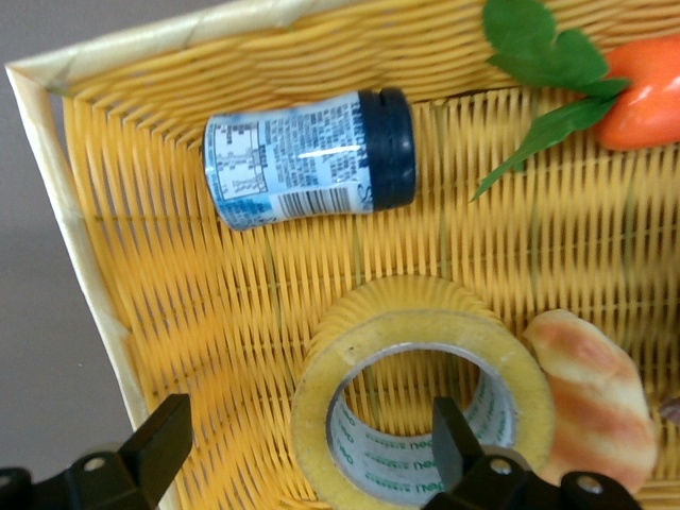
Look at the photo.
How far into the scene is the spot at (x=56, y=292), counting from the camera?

23.1 cm

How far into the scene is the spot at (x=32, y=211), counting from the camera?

22.1 cm

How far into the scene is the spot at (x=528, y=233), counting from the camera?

20.1 cm

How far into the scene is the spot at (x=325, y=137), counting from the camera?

14.9 cm

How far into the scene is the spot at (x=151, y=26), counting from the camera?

13.2 cm

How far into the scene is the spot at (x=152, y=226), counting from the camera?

18.1 cm

